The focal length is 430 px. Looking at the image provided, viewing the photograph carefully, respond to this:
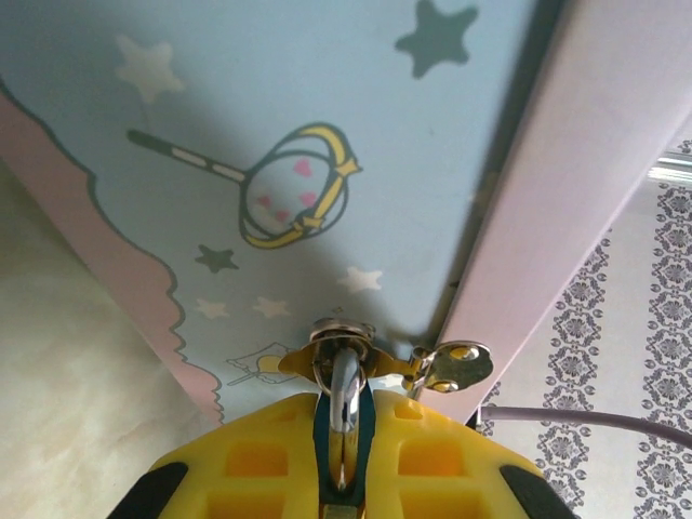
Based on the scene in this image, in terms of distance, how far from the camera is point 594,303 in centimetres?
66.5

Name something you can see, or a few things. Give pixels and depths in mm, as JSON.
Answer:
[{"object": "padlock", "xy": [344, 400], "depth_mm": 73}]

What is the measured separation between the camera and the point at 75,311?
0.102 metres

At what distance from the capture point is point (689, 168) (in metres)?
0.682

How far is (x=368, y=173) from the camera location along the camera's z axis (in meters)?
0.054

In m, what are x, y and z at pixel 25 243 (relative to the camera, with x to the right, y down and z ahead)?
(-0.063, -0.004, 0.085)

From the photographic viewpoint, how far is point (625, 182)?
0.050 m

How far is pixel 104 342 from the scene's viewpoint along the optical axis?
4.48 inches

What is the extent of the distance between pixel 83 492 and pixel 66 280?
2.55 inches

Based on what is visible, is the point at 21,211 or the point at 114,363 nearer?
the point at 21,211

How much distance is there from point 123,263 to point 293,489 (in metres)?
0.046

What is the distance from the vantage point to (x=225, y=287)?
7.6cm

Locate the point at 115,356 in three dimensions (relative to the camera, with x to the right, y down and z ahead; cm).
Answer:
(-6.3, 2.6, 12.0)

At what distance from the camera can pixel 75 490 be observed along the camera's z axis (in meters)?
0.115

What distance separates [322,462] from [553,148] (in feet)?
0.187

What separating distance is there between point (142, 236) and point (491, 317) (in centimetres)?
6.0

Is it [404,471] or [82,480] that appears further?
[82,480]

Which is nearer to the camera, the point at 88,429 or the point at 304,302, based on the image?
the point at 304,302
